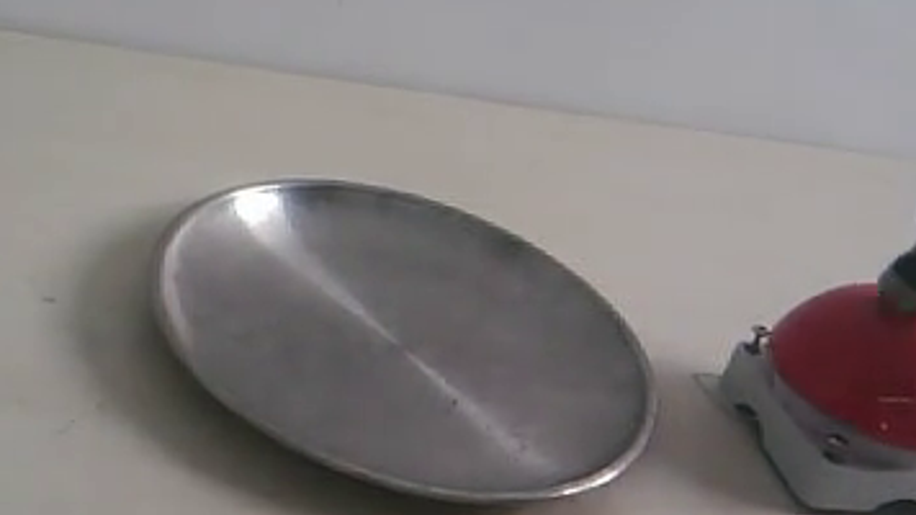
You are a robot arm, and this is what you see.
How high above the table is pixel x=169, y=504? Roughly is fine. ~0 cm
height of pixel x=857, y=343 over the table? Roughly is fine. ~6 cm
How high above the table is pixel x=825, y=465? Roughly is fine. ~2 cm
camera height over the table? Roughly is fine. ~27 cm
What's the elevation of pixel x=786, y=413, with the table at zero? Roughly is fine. ~2 cm
